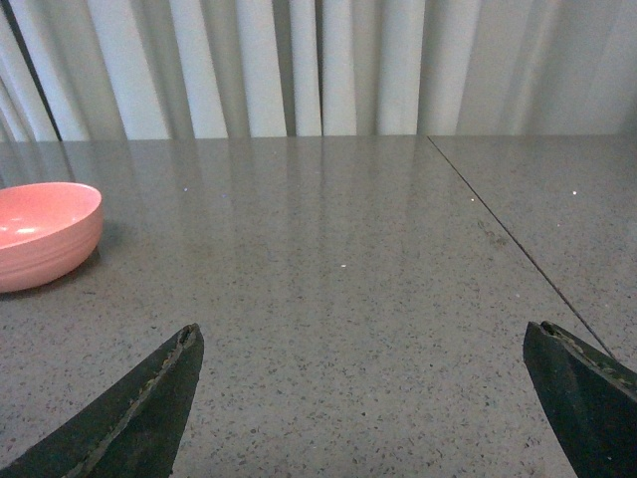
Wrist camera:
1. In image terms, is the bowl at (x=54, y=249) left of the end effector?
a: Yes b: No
a
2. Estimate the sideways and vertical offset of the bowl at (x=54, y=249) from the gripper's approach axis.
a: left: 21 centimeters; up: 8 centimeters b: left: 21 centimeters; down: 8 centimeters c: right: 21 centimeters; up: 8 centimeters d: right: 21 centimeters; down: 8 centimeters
b
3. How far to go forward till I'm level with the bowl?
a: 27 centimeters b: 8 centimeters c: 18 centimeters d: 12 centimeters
c
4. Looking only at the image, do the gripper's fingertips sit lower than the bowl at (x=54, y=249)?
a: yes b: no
a
